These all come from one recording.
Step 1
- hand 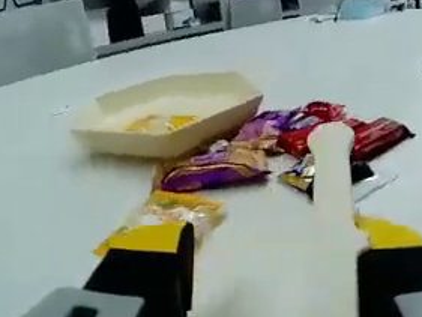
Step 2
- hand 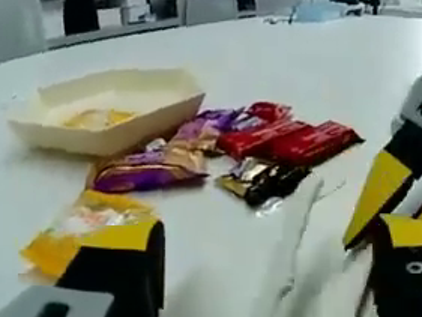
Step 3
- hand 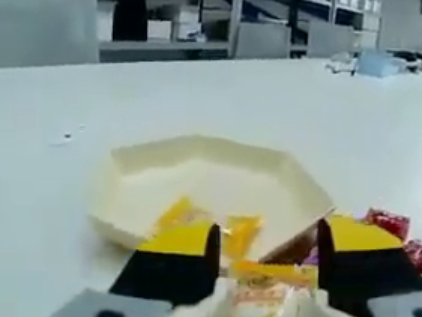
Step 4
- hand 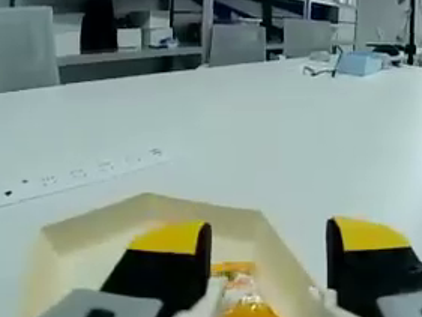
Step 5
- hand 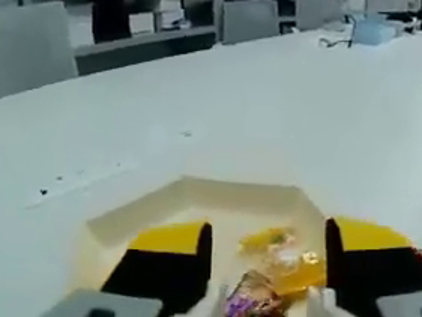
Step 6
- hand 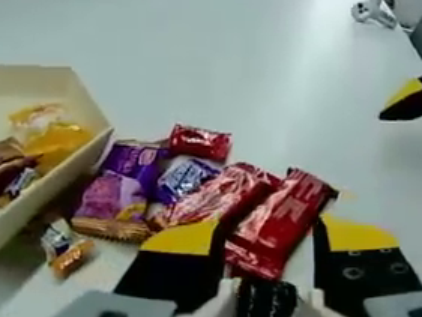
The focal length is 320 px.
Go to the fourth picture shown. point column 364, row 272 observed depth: 0.070 meters
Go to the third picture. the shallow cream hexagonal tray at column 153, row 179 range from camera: 0.329 meters
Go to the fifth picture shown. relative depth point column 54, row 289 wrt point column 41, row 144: -0.258 meters
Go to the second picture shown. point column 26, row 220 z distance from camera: 0.187 meters
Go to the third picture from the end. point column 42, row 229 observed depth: 0.238 meters
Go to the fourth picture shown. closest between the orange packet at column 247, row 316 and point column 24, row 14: the orange packet at column 247, row 316
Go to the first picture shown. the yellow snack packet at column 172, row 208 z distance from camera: 0.189 meters
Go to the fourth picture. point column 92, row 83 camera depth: 0.922 meters
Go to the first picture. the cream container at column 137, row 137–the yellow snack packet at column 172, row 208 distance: 0.091 meters
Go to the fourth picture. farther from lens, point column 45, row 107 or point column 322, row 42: point column 322, row 42
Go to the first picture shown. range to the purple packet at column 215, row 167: 0.224 meters
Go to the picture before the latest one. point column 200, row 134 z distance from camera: 0.490 meters
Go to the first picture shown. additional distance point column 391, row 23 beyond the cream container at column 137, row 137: 0.660 meters
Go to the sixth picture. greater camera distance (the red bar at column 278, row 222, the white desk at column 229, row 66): the white desk
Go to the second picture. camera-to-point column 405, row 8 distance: 2.736 meters
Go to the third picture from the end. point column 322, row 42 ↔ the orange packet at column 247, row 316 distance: 2.870 meters
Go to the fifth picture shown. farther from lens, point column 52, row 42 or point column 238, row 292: point column 52, row 42
